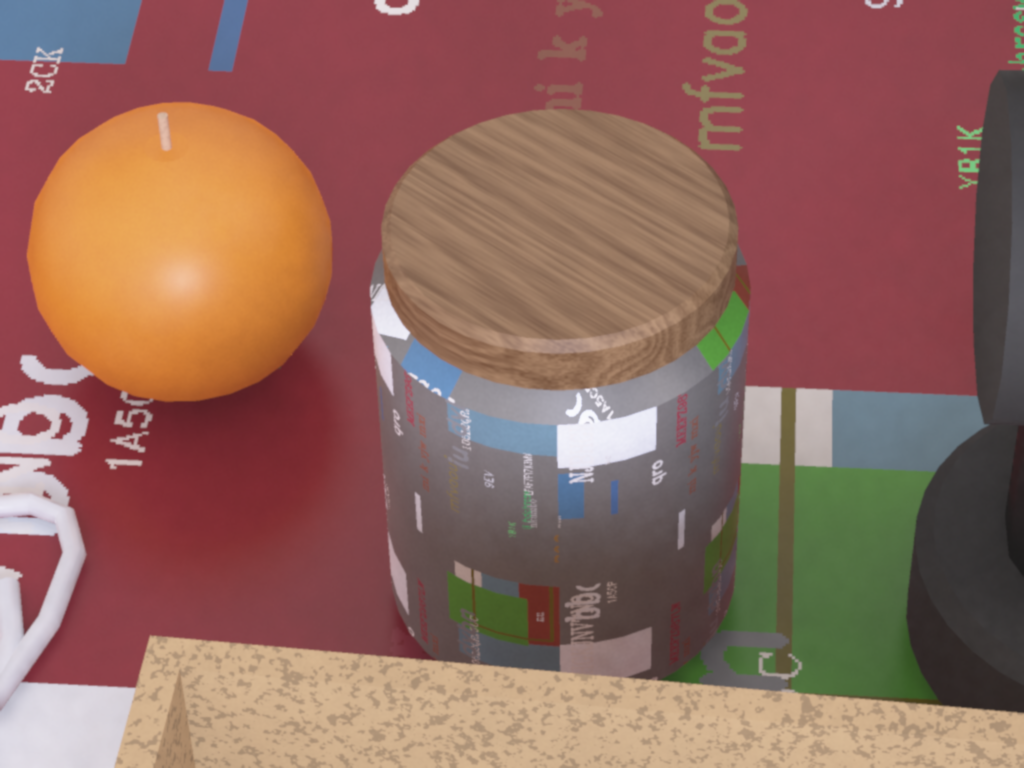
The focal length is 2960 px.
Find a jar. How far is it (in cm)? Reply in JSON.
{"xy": [562, 395], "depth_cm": 62.2}
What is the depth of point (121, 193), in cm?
72.2
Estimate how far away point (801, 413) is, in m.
0.761
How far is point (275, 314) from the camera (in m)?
0.732
